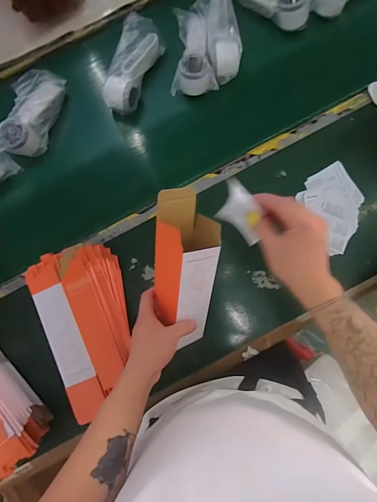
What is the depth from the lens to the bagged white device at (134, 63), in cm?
65.1
